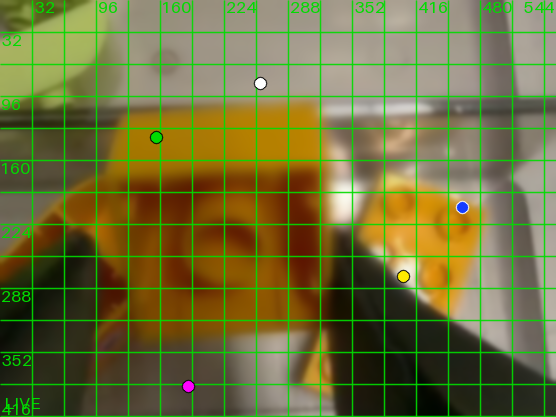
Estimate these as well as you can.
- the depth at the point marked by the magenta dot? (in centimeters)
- 24 cm.
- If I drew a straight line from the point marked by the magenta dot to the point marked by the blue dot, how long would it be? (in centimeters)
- 9 cm.
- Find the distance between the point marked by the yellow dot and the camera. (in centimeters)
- 23 cm.
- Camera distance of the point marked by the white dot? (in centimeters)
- 26 cm.
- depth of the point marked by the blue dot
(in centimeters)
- 23 cm.
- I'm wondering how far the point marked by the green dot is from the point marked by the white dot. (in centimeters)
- 14 cm.
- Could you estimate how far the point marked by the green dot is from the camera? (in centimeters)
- 12 cm.
